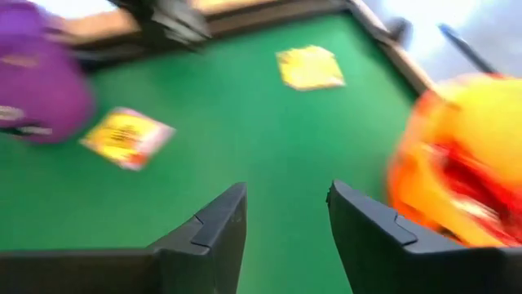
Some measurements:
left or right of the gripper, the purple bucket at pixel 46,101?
Left

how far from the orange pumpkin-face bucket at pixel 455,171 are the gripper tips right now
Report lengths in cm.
26.8 cm

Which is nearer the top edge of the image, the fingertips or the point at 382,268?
The fingertips

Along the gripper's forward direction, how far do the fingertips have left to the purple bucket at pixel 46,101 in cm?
22.1 cm

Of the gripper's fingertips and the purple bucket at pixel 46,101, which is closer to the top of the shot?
The purple bucket at pixel 46,101

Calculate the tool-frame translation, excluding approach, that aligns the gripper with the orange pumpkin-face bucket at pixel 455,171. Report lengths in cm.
Right 19.9 cm, down 7.0 cm

